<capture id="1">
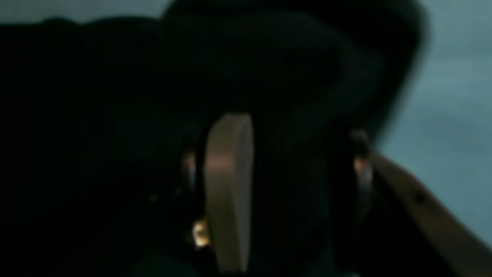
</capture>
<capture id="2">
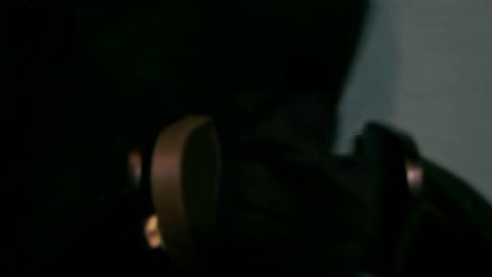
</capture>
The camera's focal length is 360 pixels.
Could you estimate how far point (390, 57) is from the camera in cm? 10.3
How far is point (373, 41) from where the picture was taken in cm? 10.7
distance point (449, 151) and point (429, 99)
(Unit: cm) 1.5
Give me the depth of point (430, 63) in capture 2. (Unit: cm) 9.6
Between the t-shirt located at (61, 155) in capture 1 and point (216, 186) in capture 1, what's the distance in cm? 14.3
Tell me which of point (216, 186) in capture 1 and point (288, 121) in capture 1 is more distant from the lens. point (288, 121) in capture 1
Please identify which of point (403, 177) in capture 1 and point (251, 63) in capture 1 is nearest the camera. point (403, 177) in capture 1
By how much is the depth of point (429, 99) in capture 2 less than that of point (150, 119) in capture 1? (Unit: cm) 9.8
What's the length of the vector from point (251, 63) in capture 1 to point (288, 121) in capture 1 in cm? 3.5
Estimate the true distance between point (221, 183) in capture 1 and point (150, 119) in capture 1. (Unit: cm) 11.9
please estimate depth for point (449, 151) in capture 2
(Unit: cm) 9.2
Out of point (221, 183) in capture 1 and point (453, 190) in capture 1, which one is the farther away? point (453, 190) in capture 1
